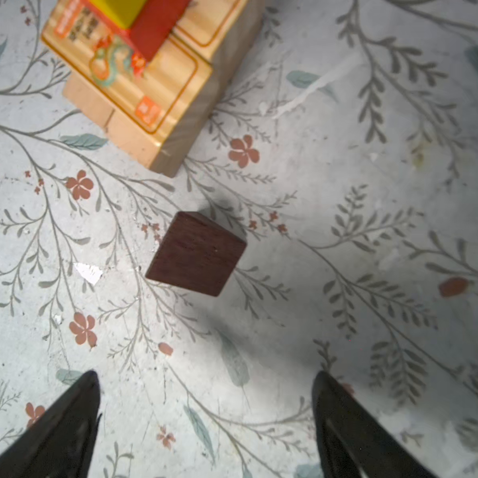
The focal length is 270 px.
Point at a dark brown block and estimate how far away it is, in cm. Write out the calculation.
Location: (200, 251)
Endpoints: (182, 287), (214, 222)
Span in pixels = sqrt((214 - 182)^2 + (287 - 222)^2) = 72 px
True span ≈ 3.0 cm
Distance = focal length * true span / span in pixels = 270 * 3.0 / 72 = 11.2 cm
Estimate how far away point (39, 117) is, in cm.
14.7
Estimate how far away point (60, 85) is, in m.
0.143
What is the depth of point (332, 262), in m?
0.119
